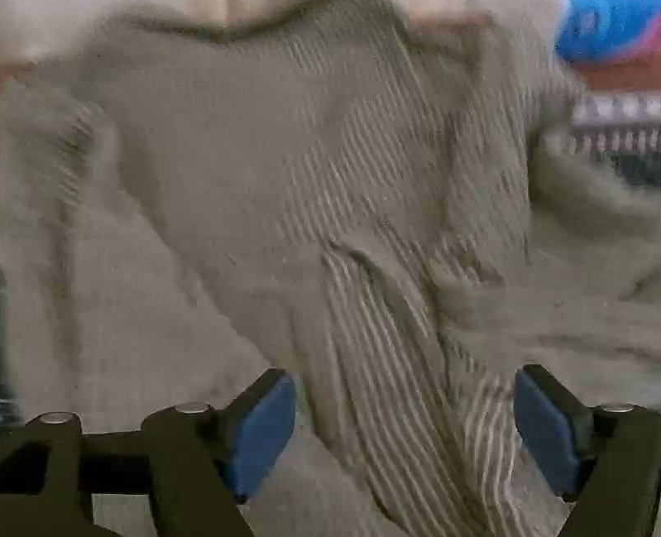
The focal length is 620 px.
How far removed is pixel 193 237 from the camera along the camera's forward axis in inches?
8.62

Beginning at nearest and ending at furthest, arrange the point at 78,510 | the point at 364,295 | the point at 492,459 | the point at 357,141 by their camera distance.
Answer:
the point at 78,510
the point at 492,459
the point at 364,295
the point at 357,141

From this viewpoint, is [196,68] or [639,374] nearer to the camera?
[639,374]

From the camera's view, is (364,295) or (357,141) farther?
(357,141)

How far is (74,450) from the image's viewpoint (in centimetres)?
8.7

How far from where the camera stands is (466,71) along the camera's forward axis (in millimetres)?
291

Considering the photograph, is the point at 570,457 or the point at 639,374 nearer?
the point at 570,457

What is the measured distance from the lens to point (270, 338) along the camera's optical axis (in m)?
0.196

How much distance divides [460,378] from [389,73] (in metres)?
0.159

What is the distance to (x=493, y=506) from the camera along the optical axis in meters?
0.168

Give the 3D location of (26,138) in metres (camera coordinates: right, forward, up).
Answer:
(-0.120, 0.218, 0.048)

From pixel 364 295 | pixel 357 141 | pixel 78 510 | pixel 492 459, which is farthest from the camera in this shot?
pixel 357 141

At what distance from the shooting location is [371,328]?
201 millimetres

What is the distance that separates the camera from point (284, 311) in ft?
0.669

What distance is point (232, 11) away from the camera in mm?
334

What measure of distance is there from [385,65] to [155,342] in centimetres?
17.8

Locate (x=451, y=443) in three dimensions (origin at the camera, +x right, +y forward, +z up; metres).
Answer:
(0.035, 0.180, -0.053)

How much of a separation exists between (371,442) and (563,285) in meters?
0.108

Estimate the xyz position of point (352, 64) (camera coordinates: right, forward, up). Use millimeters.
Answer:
(9, 284, 96)

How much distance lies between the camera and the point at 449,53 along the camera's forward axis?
0.296 metres

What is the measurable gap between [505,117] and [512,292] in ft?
0.290

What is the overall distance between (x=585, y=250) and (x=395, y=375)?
0.114 meters

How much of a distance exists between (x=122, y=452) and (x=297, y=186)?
166 millimetres
